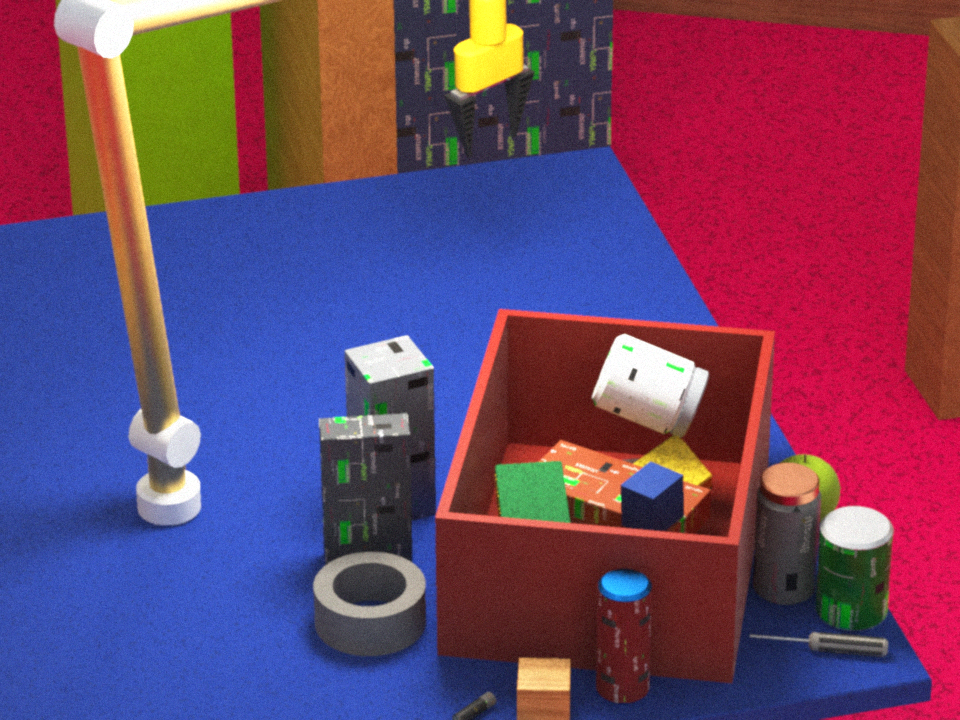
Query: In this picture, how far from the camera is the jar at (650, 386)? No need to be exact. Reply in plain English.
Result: The jar at (650, 386) lies at roughly 3.5 metres from the camera.
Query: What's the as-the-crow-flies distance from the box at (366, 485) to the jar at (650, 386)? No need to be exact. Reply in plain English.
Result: The distance separating the box at (366, 485) and the jar at (650, 386) is roughly 0.3 metres.
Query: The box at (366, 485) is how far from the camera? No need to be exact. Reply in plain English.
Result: Relative to the camera, the box at (366, 485) sits at a depth of 3.5 metres.
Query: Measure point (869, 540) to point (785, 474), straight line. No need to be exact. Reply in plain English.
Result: Measured in 3D, the distance from point (869, 540) to point (785, 474) is 0.1 metres.
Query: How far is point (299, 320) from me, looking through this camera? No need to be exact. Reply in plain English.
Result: Point (299, 320) appears at a camera distance of 3.9 metres.
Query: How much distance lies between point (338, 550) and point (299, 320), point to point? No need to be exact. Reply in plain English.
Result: The distance from point (338, 550) to point (299, 320) is 0.5 metres.
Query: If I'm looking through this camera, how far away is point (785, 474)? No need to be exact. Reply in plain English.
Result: From where the picture was taken, point (785, 474) is about 3.4 metres away.
